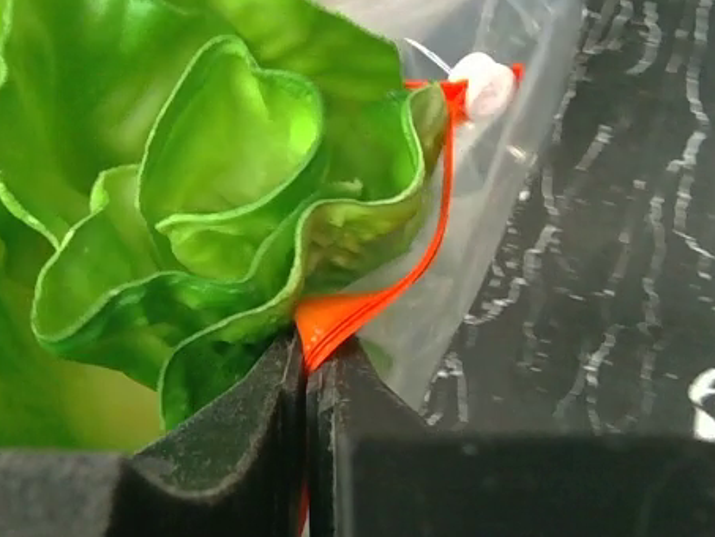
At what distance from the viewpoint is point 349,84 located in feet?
0.52

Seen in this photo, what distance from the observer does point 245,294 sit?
135mm

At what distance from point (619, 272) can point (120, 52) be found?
29.2 cm

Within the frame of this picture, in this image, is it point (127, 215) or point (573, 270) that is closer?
point (127, 215)

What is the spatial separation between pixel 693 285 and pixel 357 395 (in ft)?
0.93

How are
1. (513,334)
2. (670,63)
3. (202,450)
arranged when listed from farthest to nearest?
1. (513,334)
2. (670,63)
3. (202,450)

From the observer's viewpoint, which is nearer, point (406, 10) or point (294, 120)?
point (294, 120)

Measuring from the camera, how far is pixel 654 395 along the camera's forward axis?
0.34m

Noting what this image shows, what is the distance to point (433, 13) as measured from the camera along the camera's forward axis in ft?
1.40

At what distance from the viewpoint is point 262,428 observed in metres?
0.09

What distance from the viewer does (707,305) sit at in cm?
33.0

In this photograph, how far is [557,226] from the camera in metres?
0.39

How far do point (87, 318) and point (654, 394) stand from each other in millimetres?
293

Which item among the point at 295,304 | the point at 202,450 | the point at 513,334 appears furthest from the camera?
the point at 513,334

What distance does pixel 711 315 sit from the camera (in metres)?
0.33

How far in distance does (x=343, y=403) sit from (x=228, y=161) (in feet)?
0.23

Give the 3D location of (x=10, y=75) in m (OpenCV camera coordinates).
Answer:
(-0.070, -0.039, 0.135)

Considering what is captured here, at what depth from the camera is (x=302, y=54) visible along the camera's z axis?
0.505 feet

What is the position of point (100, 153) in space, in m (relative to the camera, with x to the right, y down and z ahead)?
(-0.057, -0.025, 0.149)

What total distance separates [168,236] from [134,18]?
0.05 m

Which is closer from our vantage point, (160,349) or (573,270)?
(160,349)

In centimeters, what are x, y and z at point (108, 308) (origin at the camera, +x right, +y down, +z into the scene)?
(-4.9, 0.8, 13.3)

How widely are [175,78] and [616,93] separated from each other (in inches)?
11.77
